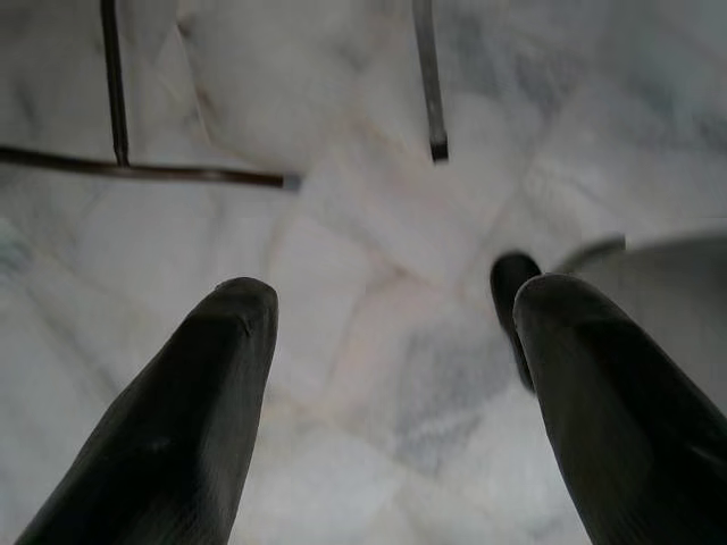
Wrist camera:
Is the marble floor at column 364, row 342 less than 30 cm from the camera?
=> Nope.
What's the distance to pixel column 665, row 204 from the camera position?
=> About 58.8 cm.
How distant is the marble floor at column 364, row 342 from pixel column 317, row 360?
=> About 7.5 cm.
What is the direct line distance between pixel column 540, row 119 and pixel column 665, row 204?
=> About 19.4 cm.
